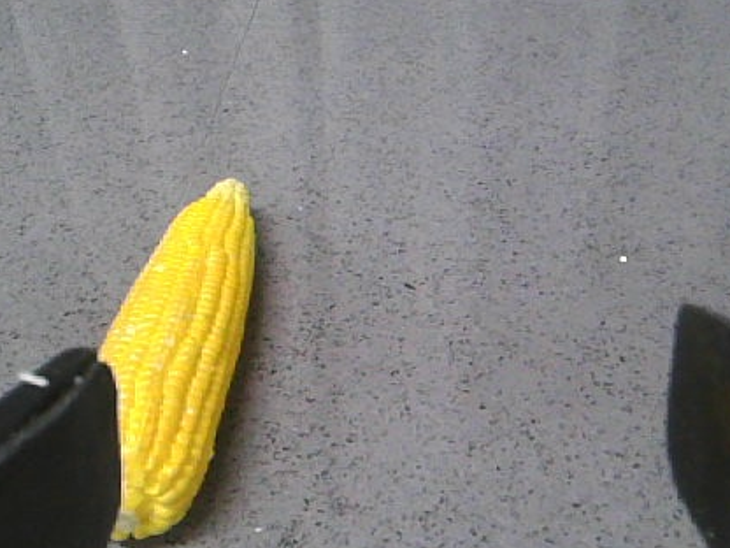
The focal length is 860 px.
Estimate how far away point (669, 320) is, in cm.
39.2
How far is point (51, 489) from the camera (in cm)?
9.6
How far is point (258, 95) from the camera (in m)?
0.547
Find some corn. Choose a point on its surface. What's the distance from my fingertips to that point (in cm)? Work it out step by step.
Where the fingertips would meet: pixel (404, 405), depth ≈ 11.7 cm
Corn: pixel (171, 346), depth ≈ 31.6 cm
Forward = object depth − fingertip depth = 31.6 − 11.7 = 19.9 cm
Right of the fingertips ≈ -8.0 cm
Down from the fingertips ≈ 3.3 cm
Distance = √(forward² + right² + down²) = √(19.9² + (-8.0)² + 3.3²) = 21.7 cm
